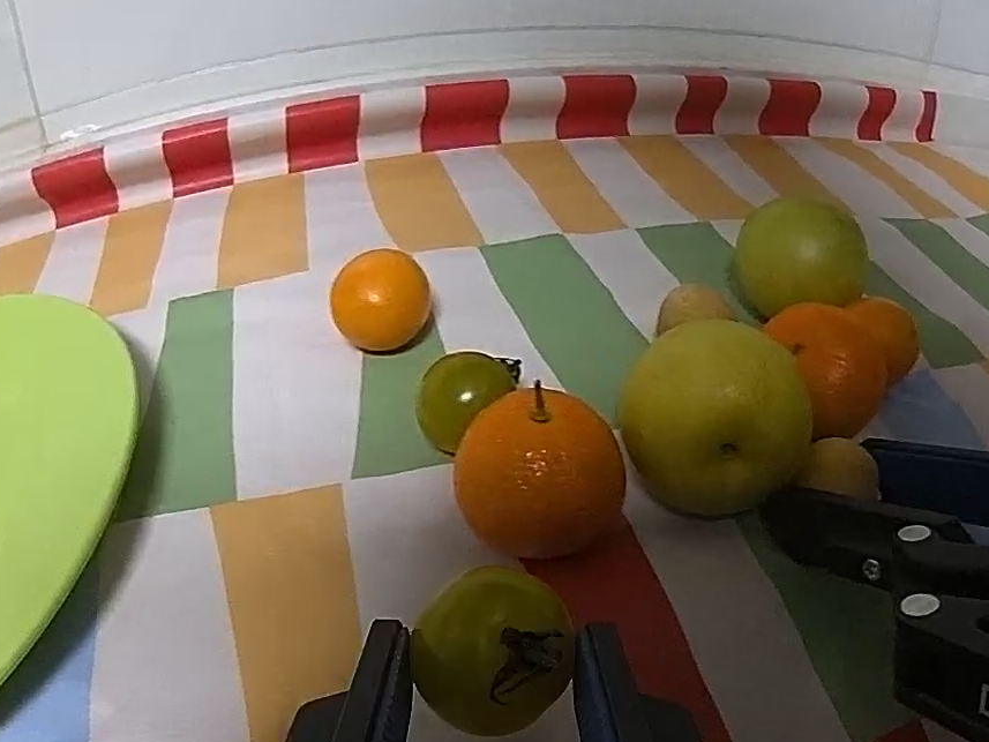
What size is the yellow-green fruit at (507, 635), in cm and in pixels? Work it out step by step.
Actual size ≈ 2.8 cm
Edges: (434, 709), (553, 590)
Apparent size = √((553 − 434)² + (709 − 590)²) = 168 px
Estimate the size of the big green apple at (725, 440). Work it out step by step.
Actual size ≈ 4.8 cm
Edges: (676, 328), (754, 505)
Apparent size = √((754 − 676)² + (505 − 328)²) = 193 px
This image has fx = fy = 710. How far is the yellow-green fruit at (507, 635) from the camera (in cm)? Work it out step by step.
Distance from the camera = focal length × actual size / apparent size = 710 × 2.8 / 168 = 11.8 cm
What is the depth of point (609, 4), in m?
0.337
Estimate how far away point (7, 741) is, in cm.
13.2
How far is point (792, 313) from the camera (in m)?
0.193
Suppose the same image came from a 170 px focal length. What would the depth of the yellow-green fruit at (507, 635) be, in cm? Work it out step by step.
Distance from the camera = focal length × actual size / apparent size = 170 × 2.8 / 168 = 2.8 cm
